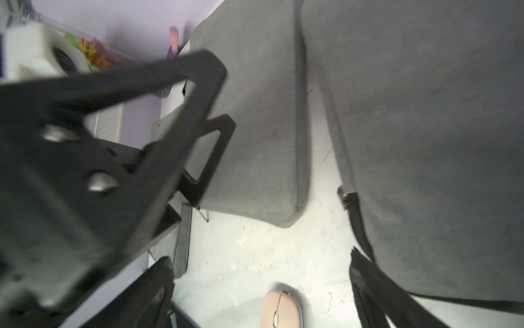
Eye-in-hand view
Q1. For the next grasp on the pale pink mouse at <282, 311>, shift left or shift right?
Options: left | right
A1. right

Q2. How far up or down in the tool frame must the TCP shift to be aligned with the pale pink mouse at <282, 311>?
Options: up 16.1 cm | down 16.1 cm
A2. down 16.1 cm

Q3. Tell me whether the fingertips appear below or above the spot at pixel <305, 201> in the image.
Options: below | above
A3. below

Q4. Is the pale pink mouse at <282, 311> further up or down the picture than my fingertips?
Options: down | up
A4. down

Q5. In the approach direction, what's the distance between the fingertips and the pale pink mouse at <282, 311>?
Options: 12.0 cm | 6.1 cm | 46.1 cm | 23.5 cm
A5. 6.1 cm

